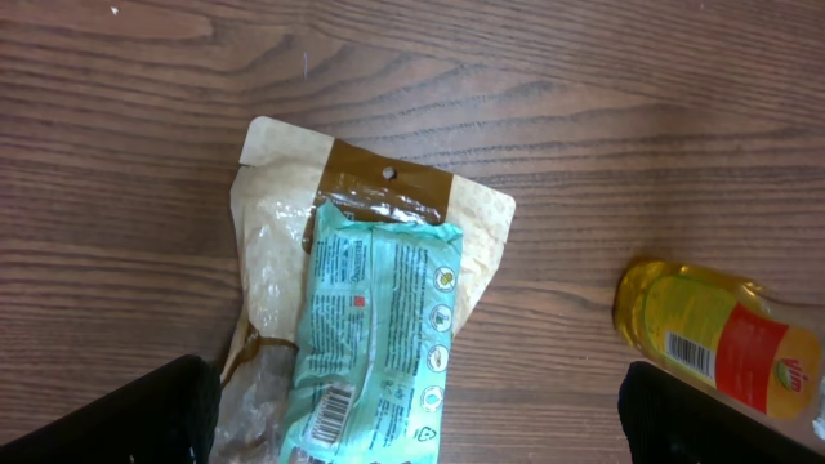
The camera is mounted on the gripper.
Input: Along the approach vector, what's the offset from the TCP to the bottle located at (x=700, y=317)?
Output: The bottle located at (x=700, y=317): 10.9 centimeters.
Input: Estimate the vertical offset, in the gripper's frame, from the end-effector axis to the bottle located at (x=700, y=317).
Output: The up/down offset of the bottle located at (x=700, y=317) from the tool axis, in the tool frame, is 6.6 centimeters down.
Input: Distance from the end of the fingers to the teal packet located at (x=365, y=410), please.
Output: 11.7 centimeters, roughly.
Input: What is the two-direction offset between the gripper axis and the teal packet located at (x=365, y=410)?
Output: The gripper should go 2.2 centimeters to the left and 9.0 centimeters down.
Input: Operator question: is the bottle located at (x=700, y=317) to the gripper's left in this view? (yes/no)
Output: no
